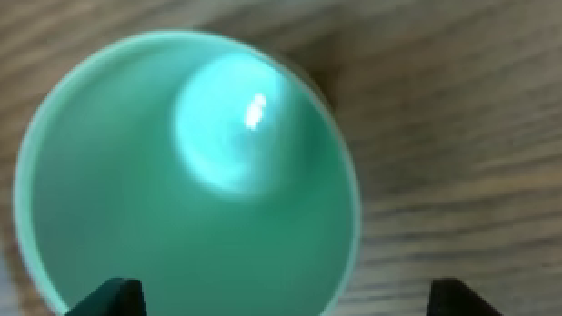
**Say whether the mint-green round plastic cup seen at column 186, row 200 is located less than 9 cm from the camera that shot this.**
No.

